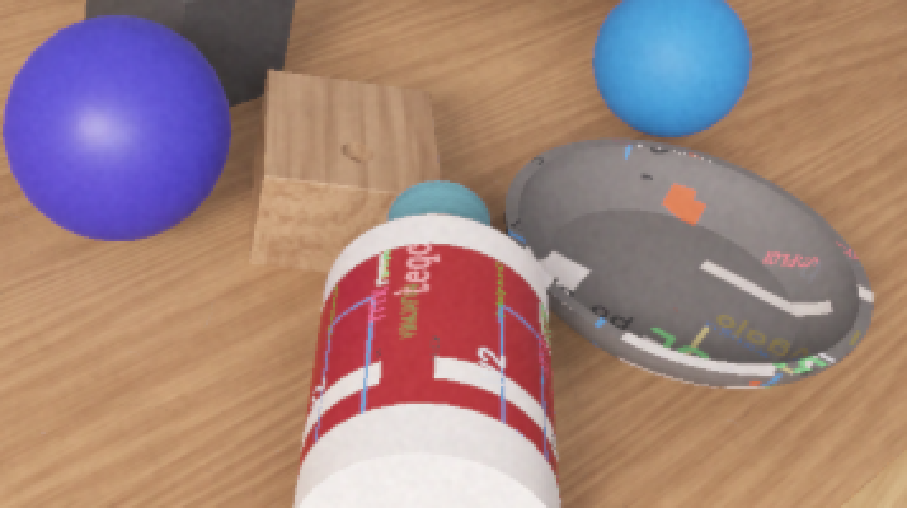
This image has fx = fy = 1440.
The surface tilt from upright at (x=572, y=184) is 41 degrees.
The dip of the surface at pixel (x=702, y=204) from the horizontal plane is 43 degrees.
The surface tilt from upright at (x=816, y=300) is 47 degrees.
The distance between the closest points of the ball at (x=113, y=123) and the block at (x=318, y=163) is 11 millimeters.
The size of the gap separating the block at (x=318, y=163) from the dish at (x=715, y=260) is 22 millimeters.
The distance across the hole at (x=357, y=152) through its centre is 10 millimeters.
